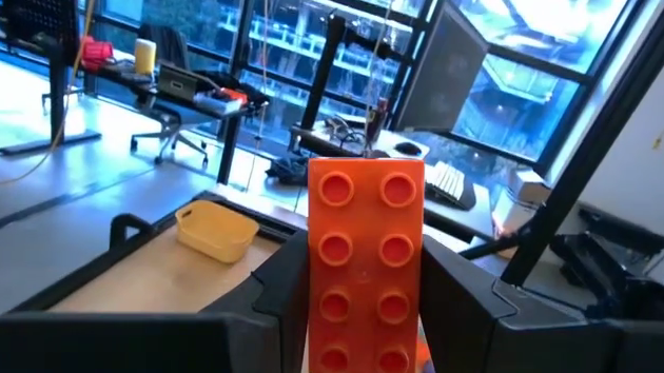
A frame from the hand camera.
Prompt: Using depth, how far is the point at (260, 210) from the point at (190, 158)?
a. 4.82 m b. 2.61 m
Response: b.

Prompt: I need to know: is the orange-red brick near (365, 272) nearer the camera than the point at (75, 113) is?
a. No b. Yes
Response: b.

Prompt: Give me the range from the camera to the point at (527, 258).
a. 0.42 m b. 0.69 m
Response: b.

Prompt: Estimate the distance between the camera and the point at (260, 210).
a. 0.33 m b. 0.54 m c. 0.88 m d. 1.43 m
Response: c.

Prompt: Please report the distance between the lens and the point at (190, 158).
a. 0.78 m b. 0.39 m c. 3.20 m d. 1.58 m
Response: c.

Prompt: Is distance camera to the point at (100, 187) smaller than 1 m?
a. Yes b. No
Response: b.

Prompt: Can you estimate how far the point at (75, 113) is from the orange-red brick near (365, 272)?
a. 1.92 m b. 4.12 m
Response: b.

